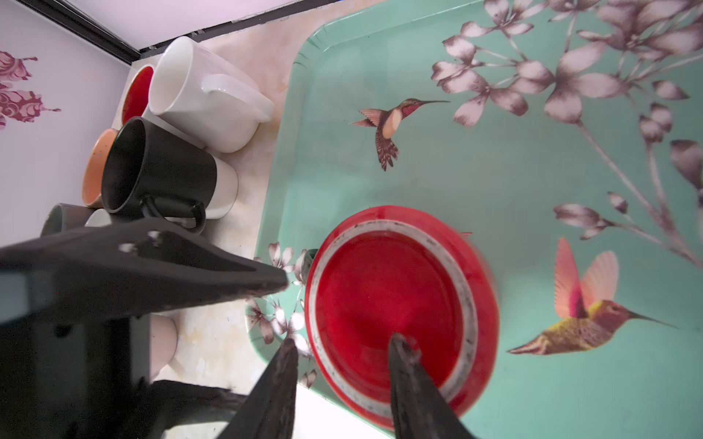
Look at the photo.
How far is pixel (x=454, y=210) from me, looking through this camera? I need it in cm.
17.1 centimeters
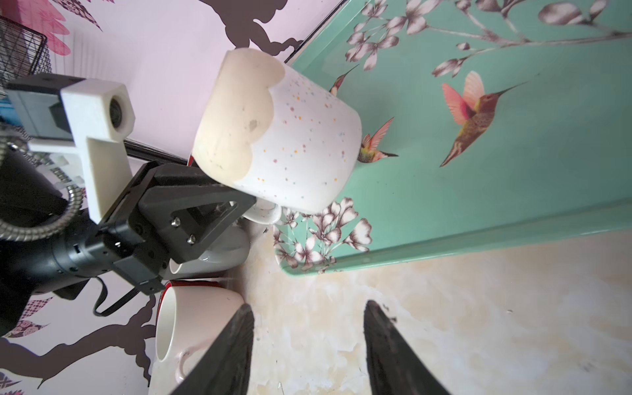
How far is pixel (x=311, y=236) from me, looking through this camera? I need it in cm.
26.7 centimeters
